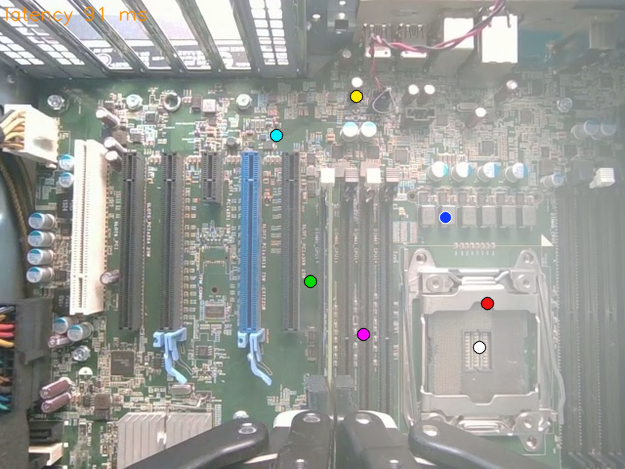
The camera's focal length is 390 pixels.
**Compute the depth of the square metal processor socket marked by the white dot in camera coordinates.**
Roughly 19.7 centimetres.

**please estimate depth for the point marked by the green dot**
The depth is 20.0 centimetres.

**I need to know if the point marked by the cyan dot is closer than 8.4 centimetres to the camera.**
No.

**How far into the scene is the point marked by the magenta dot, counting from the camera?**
19.7 centimetres or so.

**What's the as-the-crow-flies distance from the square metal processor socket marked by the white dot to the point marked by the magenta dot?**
roughly 6.0 centimetres

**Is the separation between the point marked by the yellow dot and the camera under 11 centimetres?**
No.

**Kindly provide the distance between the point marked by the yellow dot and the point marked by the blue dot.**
Somewhere around 7.9 centimetres.

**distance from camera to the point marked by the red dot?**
It's roughly 19.6 centimetres from the lens.

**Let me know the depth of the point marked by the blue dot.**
The depth is 19.7 centimetres.

